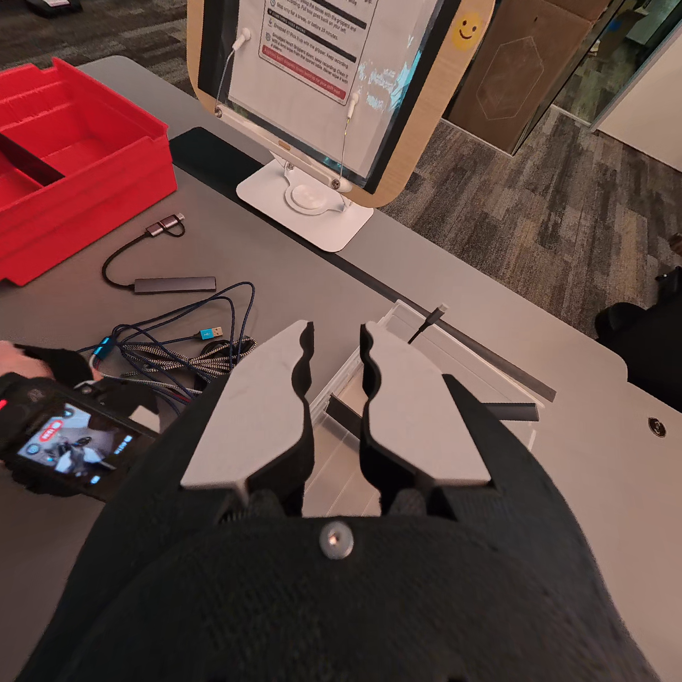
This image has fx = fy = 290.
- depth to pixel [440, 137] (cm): 215
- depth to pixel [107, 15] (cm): 200
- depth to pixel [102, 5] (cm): 204
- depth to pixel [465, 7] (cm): 26
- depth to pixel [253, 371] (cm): 10
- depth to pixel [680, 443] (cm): 50
